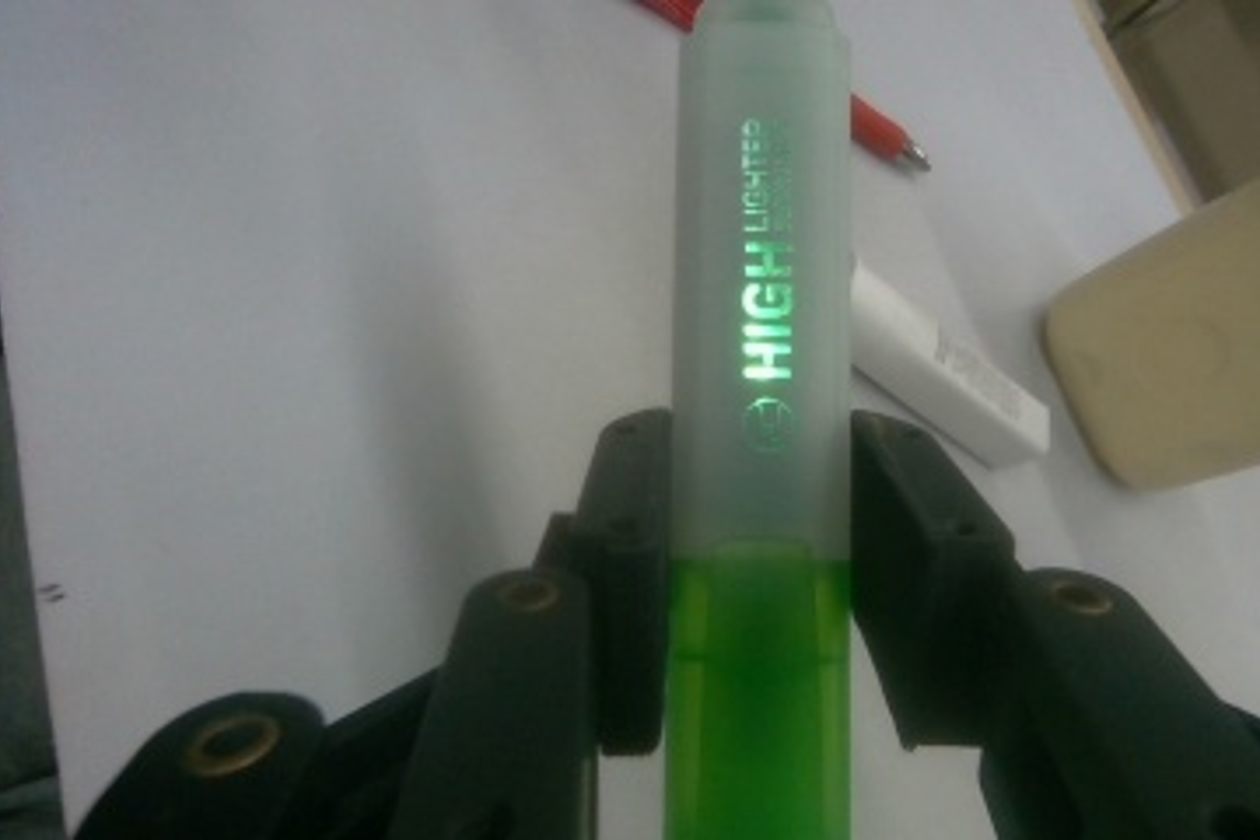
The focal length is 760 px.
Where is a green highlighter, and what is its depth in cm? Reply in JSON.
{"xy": [757, 691], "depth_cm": 7.6}
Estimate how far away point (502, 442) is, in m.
0.160
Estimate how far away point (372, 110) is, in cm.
17.1
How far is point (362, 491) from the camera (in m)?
0.142
